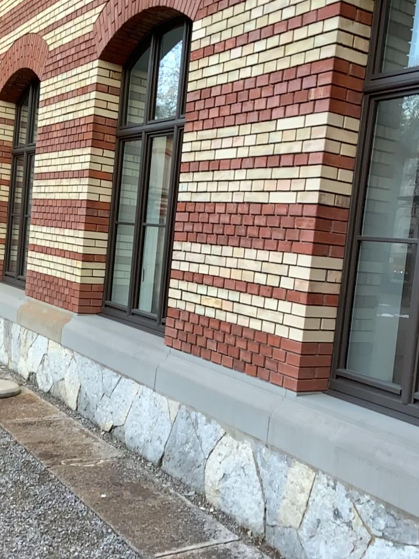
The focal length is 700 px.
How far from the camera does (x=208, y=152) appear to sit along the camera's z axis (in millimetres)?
4775

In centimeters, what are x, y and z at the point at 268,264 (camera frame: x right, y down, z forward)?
(35, -9, 413)

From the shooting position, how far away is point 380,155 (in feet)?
13.5

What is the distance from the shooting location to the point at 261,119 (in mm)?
4257

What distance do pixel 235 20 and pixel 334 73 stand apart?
1.08m

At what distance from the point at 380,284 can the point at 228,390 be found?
44.3 inches

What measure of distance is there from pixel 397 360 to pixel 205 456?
1.45 metres

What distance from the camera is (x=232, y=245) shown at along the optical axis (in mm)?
4466

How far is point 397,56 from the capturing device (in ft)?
13.6

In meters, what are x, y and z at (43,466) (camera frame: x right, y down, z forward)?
(-1.13, 1.27, 4.80)

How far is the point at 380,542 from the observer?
314 cm

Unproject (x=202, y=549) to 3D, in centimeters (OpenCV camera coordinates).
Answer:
(-4, 143, 370)

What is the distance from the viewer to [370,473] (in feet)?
10.5

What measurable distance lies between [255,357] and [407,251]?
1099 mm

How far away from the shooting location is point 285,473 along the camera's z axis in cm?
375

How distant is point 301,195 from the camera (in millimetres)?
3919
